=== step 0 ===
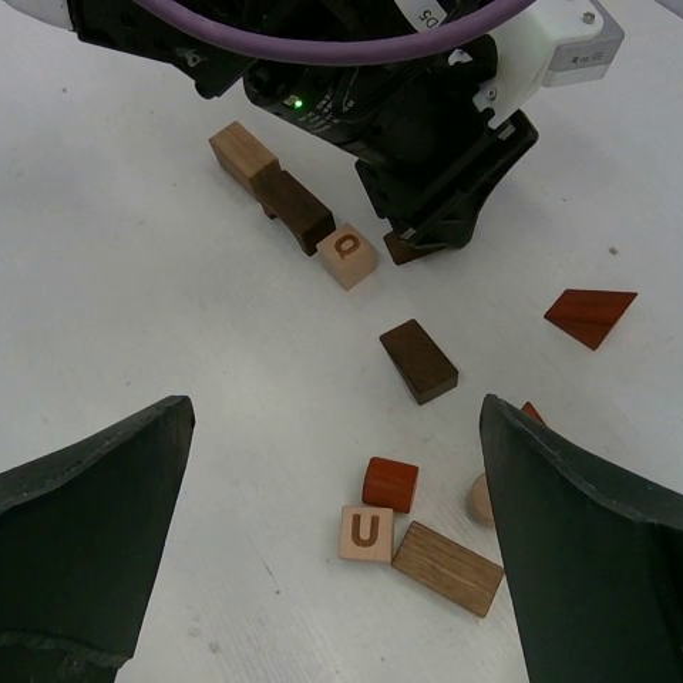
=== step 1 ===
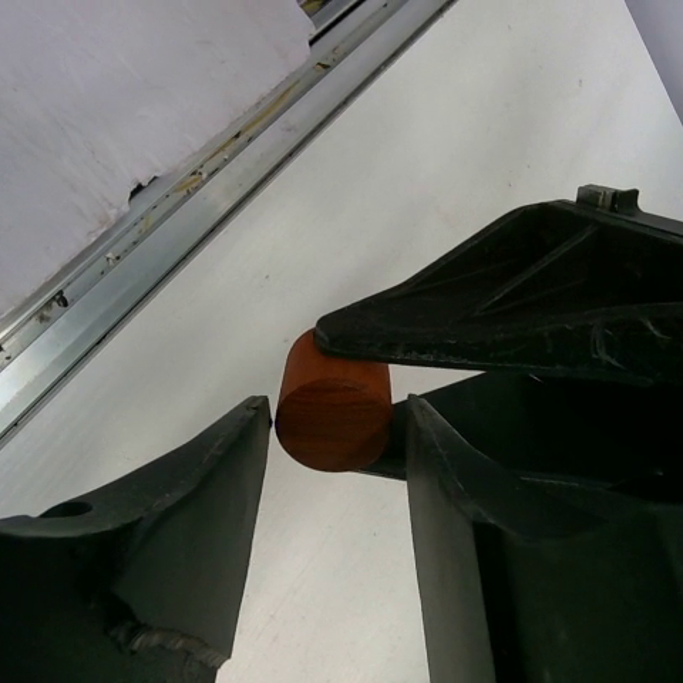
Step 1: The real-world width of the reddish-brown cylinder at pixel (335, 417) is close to 3 centimeters.
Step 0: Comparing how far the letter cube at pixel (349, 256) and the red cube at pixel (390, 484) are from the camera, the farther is the letter cube.
